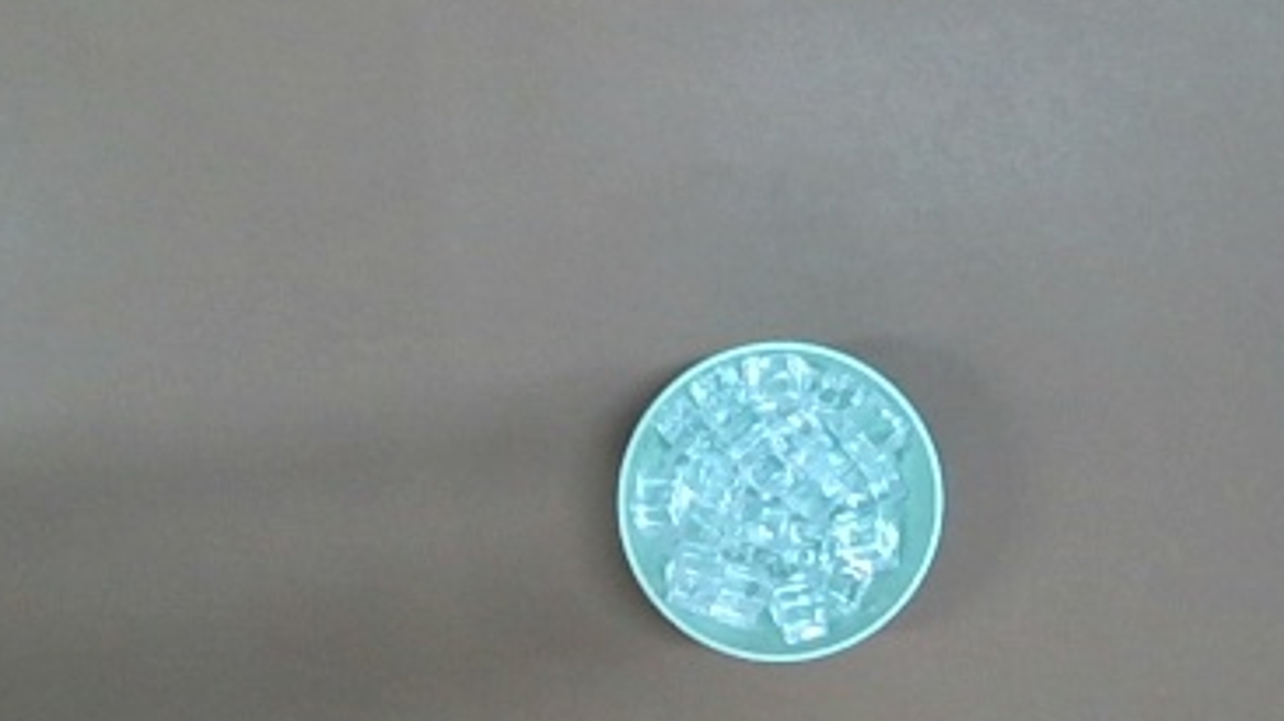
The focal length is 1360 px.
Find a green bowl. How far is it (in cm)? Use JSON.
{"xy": [785, 502], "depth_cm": 58.2}
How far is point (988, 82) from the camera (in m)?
0.59
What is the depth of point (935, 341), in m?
0.60
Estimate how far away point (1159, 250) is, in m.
0.60
